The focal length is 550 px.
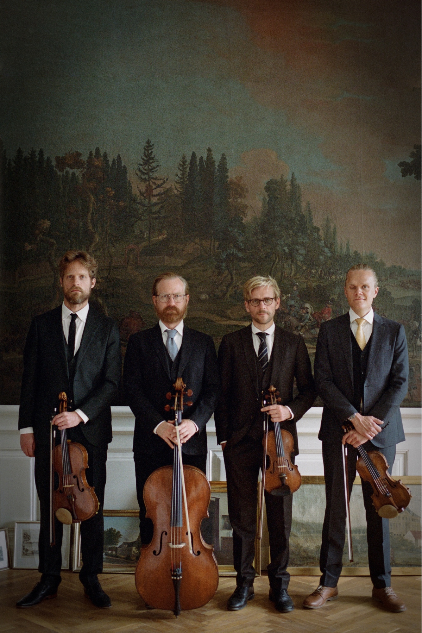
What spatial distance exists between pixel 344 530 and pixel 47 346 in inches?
75.6

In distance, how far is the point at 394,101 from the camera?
3.99m

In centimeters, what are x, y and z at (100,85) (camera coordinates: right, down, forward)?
(-80, -167, 396)

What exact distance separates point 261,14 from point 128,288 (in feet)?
7.28

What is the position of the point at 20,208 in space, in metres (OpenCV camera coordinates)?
(-1.36, -0.77, 3.92)

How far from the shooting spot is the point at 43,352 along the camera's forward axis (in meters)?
3.04

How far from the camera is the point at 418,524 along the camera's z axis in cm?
372

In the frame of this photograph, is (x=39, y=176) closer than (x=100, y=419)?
No

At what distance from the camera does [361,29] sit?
157 inches

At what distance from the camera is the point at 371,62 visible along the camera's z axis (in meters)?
4.00

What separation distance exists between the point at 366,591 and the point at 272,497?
92cm

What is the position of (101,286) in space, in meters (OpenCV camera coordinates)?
(-0.77, -0.21, 3.87)

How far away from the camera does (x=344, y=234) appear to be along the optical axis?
3.94 metres

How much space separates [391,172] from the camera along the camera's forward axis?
3977 mm

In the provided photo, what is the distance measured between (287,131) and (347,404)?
82.5 inches

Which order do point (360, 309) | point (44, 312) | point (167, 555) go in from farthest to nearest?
point (44, 312) → point (360, 309) → point (167, 555)

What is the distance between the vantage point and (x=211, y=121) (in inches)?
156

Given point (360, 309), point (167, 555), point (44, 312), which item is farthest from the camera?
point (44, 312)

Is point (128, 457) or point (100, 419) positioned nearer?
point (100, 419)

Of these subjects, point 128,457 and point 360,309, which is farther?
point 128,457

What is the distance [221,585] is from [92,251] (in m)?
2.34

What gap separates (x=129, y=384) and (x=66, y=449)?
48cm

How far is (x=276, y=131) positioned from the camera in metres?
3.96
